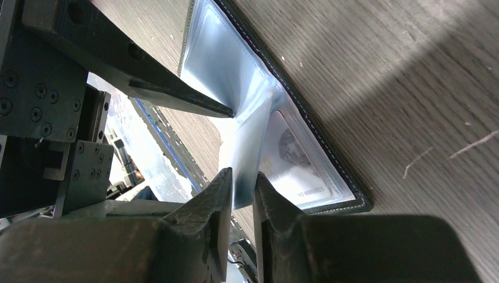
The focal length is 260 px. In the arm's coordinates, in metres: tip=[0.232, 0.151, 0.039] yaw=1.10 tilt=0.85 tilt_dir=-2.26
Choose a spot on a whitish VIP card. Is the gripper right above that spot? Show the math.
Whitish VIP card: pixel (286, 166)
Spot straight below the gripper: (243, 174)
Offset right in the image ≈ 0.011 m
Offset up in the image ≈ -0.002 m
Image right, in the arm's axes = (cos(yaw), sin(yaw)) = (cos(1.10), sin(1.10)) = (0.454, 0.891)
Image up, in the arm's axes = (-sin(yaw), cos(yaw)) = (-0.891, 0.454)
Move = offset right × image right + offset up × image up = 0.011 × (0.454, 0.891) + (-0.002) × (-0.891, 0.454) = (0.007, 0.009) m
New position = tip + move = (0.232, 0.151) + (0.007, 0.009) = (0.239, 0.160) m
Length of the move = √(0.007² + 0.009²) = 0.011 m
Lined up (within 0.02 m)? 0.011 < 0.02, so yes
